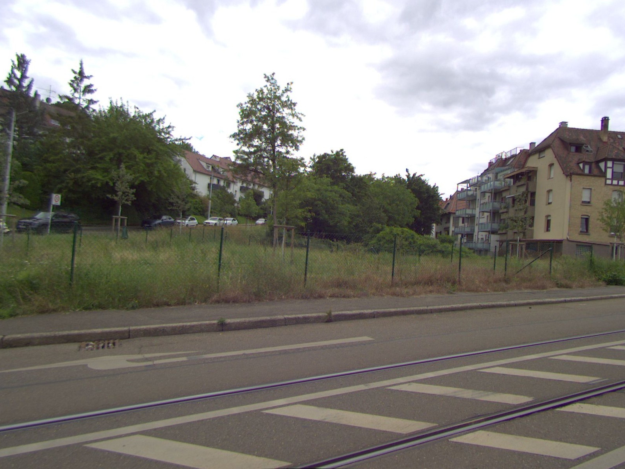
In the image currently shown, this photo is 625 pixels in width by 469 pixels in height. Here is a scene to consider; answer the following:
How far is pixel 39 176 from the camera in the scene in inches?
1478

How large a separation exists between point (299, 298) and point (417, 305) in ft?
8.72

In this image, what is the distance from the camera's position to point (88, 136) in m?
36.0

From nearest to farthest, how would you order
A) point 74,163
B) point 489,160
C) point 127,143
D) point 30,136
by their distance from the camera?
point 74,163
point 127,143
point 30,136
point 489,160

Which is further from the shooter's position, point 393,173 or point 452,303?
point 393,173

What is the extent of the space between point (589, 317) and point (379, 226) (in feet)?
129

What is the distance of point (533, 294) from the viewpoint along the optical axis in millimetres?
10650

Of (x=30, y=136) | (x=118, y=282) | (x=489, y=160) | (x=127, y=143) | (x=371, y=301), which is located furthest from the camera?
(x=489, y=160)

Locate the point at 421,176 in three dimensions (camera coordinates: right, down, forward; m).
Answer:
(20.78, -10.65, 73.57)

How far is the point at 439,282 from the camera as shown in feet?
36.5

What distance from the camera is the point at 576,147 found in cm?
4595

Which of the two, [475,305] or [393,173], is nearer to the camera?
[475,305]

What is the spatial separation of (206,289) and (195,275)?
386 mm

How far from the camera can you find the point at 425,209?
240 feet

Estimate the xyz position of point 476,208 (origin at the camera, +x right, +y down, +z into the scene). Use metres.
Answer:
(26.05, -3.94, 61.13)

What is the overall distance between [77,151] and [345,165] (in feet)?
116

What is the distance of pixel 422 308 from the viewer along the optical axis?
8.56 meters

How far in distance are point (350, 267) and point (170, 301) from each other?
4.89 metres

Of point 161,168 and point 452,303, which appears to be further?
point 161,168

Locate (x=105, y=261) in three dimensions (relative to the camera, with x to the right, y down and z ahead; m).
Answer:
(-4.51, 0.56, 8.35)

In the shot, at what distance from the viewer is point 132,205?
4269 cm

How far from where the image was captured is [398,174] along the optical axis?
73.9m

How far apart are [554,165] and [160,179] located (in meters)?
43.7
